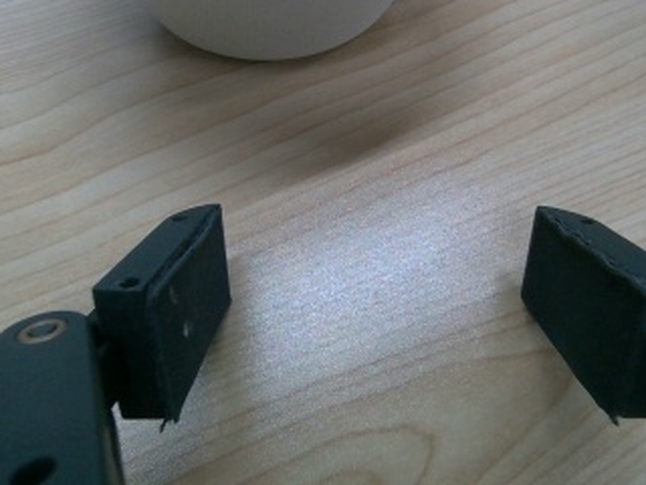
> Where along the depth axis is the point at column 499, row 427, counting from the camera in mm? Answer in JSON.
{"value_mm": 91}
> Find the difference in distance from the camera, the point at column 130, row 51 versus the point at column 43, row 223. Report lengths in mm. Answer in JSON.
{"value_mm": 26}
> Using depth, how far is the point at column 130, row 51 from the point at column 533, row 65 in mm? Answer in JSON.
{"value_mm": 129}
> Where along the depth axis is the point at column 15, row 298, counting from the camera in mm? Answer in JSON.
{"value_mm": 108}
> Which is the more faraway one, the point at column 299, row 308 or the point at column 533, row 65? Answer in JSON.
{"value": "point at column 533, row 65"}
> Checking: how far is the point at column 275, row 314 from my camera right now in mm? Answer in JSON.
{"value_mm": 104}
